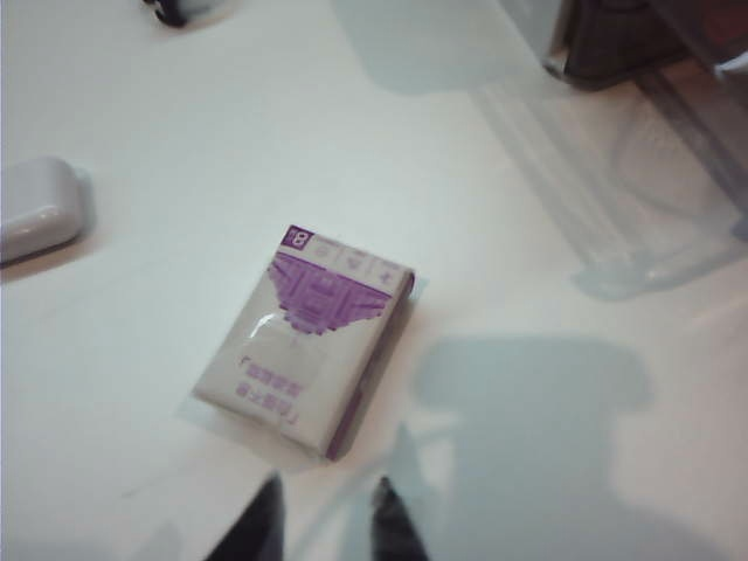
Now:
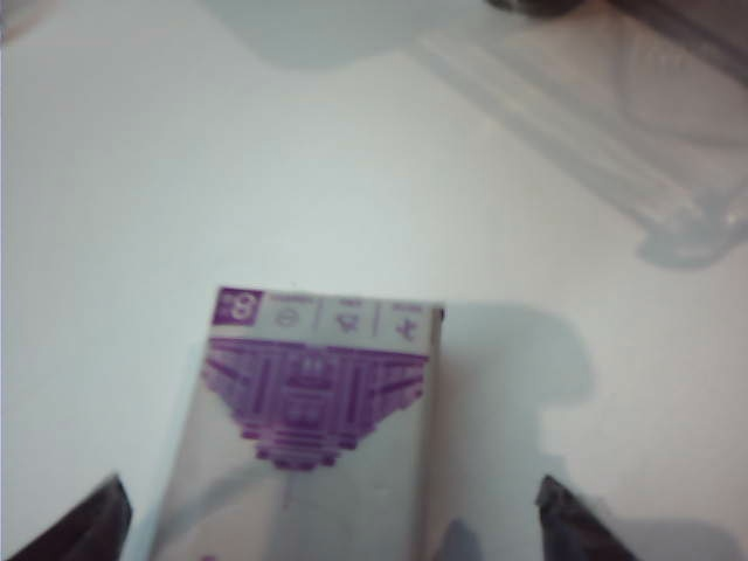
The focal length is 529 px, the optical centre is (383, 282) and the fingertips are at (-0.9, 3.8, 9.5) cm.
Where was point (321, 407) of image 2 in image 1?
[324, 304]
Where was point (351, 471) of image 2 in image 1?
[329, 341]
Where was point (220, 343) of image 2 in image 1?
[282, 255]
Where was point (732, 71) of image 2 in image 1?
[710, 165]
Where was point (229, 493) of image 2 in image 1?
[266, 332]
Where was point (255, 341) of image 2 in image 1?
[300, 260]
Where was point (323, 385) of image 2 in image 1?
[328, 293]
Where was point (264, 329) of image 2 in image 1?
[307, 254]
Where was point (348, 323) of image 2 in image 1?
[354, 264]
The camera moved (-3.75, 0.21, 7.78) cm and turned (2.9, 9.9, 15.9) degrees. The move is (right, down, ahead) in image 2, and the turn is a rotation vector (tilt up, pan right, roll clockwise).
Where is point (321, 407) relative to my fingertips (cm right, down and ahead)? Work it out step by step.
In image 1: (324, 304)
Lens distortion: small
Without the rotation = (324, 304) rotated by (-2.9, -9.9, -15.9) degrees = (242, 361)
Disparity in x = 242 - 321 = -79 px
Pixels from centre = 242 - 383 = -141 px
Depth = (focal length * move right - pixels from centre * move ahead) / disparity = (529 * (-3.75) - (-141) * 7.78) / (-79) = (-1983.75 - (-1096.98)) / (-79) = -886.77 / (-79) = 11.2 cm
Right of the camera = (x - centre x) * depth / focal length = (321 - 383) * 11.2 / 529 = -1.3 cm
Down from the camera = (y - centre y) * depth / focal length = (407 - 282) * 11.2 / 529 = 2.6 cm
From the fingertips = (right, down, depth) - fingertips = (-1.3, 2.6, 11.2) - (-0.9, 3.8, 9.5) = (-0.4, -1.2, 1.7) cm
Would the fingertips close on that exact spot? no
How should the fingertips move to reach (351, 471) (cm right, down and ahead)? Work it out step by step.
In image 1: (329, 341)
Lens distortion: small
Without the rotation = (329, 341) rotated by (-2.9, -9.9, -15.9) degrees = (257, 396)
Disparity in x = 257 - 351 = -94 px
Pixels from centre = 257 - 383 = -126 px
Depth = (focal length * move right - pixels from centre * move ahead) / disparity = (529 * (-3.75) - (-126) * 7.78) / (-94) = (-1983.75 - (-980.28)) / (-94) = -1003.47 / (-94) = 10.7 cm
Right of the camera = (x - centre x) * depth / focal length = (351 - 383) * 10.7 / 529 = -0.6 cm
Down from the camera = (y - centre y) * depth / focal length = (471 - 282) * 10.7 / 529 = 3.8 cm
From the fingertips = (right, down, depth) - fingertips = (-0.6, 3.8, 10.7) - (-0.9, 3.8, 9.5) = (0.3, 0.0, 1.2) cm
Would the fingertips close on that exact spot? maybe
